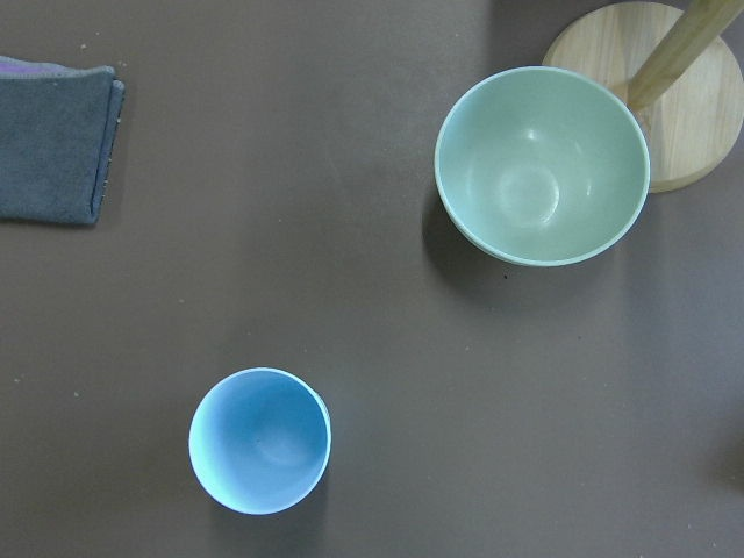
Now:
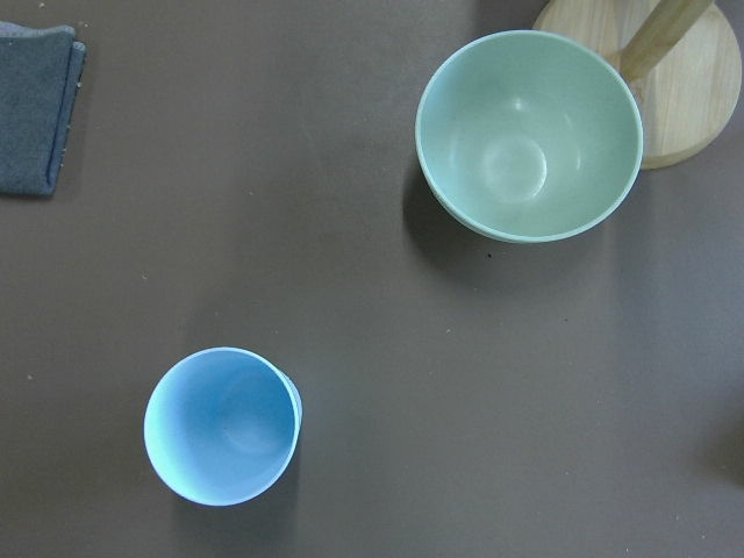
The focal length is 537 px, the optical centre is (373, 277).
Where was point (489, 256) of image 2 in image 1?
[506, 277]
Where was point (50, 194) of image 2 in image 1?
[93, 223]
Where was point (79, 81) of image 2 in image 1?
[119, 117]
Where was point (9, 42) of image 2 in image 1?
[55, 82]
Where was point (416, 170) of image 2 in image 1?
[435, 197]
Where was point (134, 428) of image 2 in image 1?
[174, 441]
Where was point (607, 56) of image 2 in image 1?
[615, 85]
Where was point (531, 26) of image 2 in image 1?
[542, 58]
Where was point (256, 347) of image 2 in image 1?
[287, 365]
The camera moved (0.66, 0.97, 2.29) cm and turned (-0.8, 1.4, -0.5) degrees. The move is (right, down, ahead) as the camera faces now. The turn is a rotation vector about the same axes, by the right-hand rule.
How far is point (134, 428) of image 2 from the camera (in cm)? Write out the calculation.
Match in image 1: (174, 441)
Lens distortion: small
With the camera's turn undone = (174, 441) rotated by (0.8, -1.4, 0.5) degrees = (158, 433)
Shift in x = 158 - 134 = 24 px
Pixels from centre = 158 - 373 = -215 px
Depth = (focal length × move right - pixels from centre × move ahead) / shift = (537 × 0.66 - (-215) × 2.29) / 24 = (354.42 - (-492.35)) / 24 = 846.77 / 24 = 35.3 cm
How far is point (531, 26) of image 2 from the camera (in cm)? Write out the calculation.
Match in image 1: (542, 58)
Lens distortion: small
With the camera's turn undone = (542, 58) rotated by (0.8, -1.4, 0.5) degrees = (531, 52)
Shift in y = 52 - 26 = 26 px
Pixels from centre = 52 - 277 = -225 px
Depth = (focal length × move down - pixels from centre × move ahead) / shift = (537 × 0.97 - (-225) × 2.29) / 26 = (520.89 - (-515.25)) / 26 = 1036.14 / 26 = 39.9 cm
